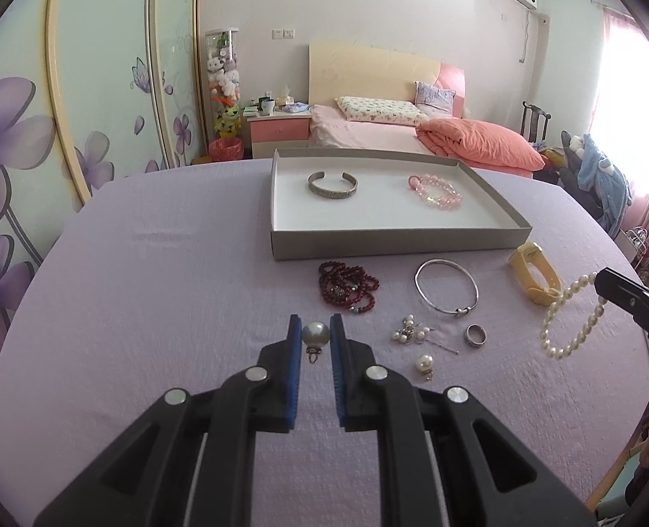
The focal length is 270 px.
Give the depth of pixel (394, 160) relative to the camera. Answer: ~40.1 centimeters
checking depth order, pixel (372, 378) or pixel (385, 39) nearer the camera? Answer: pixel (372, 378)
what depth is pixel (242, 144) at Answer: ~173.0 centimeters
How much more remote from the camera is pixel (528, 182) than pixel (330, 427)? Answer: ~34.6 centimeters
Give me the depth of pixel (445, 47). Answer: ~162.7 centimeters
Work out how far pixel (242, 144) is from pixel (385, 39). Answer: ~151.2 centimeters
